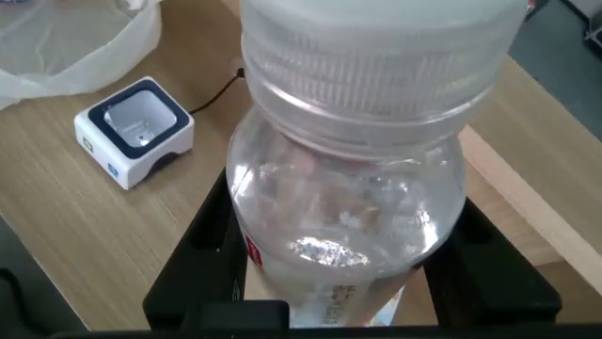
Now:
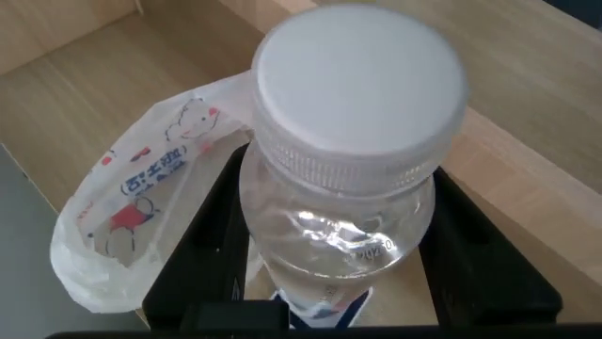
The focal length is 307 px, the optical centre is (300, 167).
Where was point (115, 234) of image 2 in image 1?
out of view
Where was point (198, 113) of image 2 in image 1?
out of view
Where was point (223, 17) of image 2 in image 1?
out of view
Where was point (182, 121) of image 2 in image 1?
out of view
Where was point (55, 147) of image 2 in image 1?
out of view
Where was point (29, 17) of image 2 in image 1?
out of view
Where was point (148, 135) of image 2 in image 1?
out of view
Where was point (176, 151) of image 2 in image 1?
out of view
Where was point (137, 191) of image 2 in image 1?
out of view
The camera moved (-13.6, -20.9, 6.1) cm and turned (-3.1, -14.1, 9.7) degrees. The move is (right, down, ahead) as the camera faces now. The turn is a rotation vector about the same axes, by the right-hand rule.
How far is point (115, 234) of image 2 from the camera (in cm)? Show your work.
Same point in image 1: out of view, so can't triangulate
Depth ≈ 41.2 cm
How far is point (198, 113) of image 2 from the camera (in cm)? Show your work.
Same point in image 1: out of view, so can't triangulate
Depth ≈ 40.6 cm
